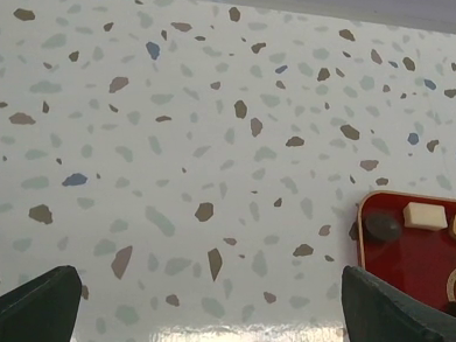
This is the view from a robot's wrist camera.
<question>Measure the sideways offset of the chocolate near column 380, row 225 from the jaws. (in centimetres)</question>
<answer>13.8 to the right</answer>
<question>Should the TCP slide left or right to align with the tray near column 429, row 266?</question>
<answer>right</answer>
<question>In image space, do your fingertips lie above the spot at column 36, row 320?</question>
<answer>yes</answer>
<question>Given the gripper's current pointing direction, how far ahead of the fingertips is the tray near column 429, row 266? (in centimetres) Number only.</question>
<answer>14.8</answer>
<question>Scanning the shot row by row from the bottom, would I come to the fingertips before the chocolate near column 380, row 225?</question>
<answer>yes</answer>
